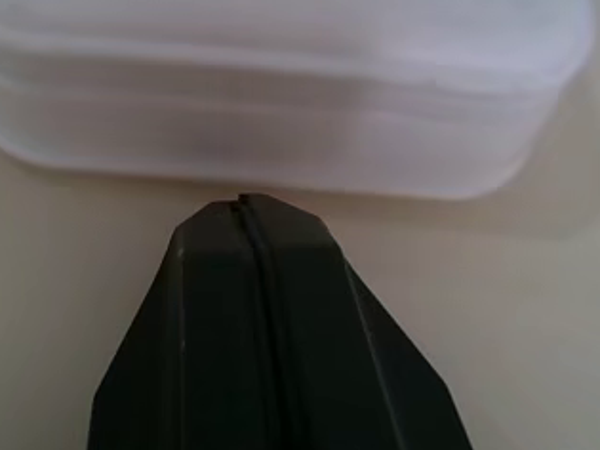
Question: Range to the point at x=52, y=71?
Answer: 8.2 centimetres

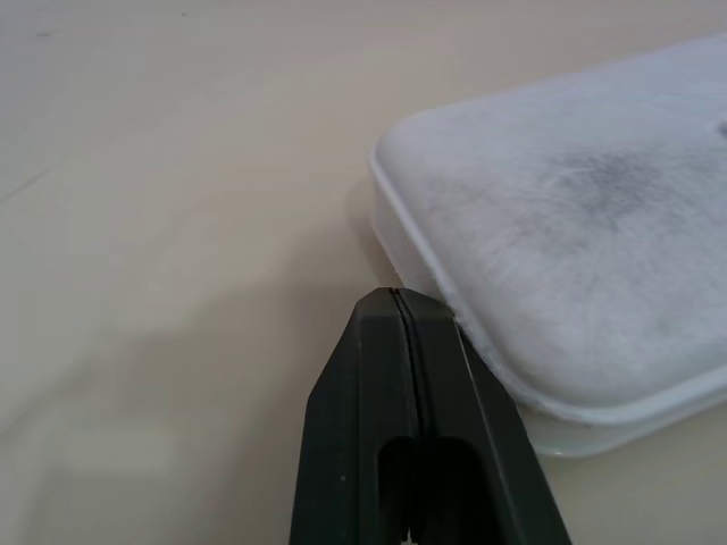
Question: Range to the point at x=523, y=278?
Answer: 7.4 centimetres

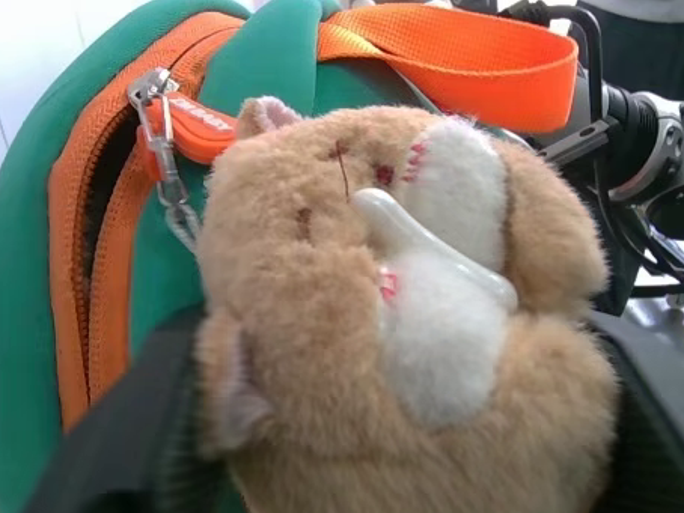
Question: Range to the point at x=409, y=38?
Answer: 14.8 centimetres

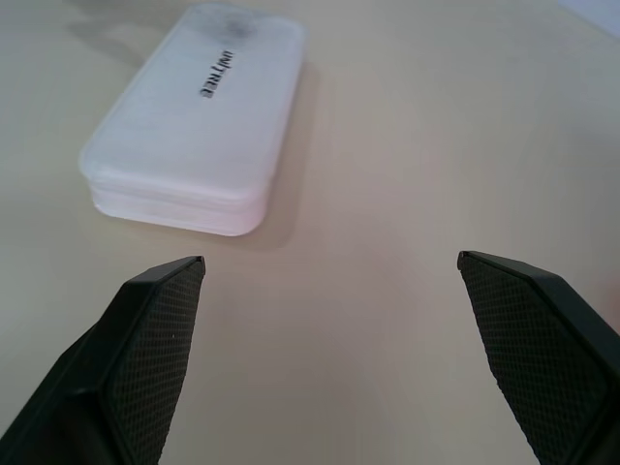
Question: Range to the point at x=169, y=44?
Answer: 20.0 centimetres

